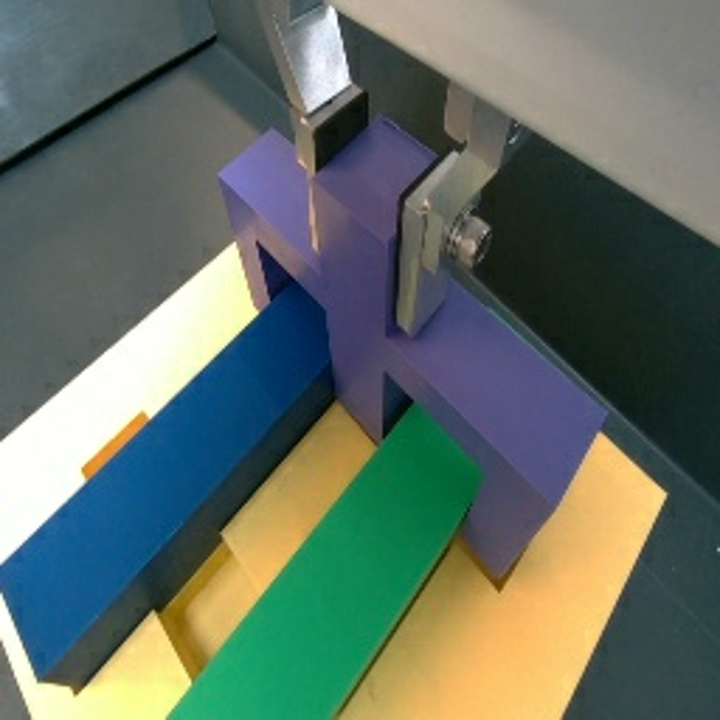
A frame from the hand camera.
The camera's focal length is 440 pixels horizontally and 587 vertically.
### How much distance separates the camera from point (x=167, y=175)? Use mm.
353 mm

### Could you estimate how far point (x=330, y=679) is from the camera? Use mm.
142 mm

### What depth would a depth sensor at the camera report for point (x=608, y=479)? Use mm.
200 mm

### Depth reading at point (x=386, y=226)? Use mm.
120 mm

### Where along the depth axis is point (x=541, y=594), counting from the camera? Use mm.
180 mm

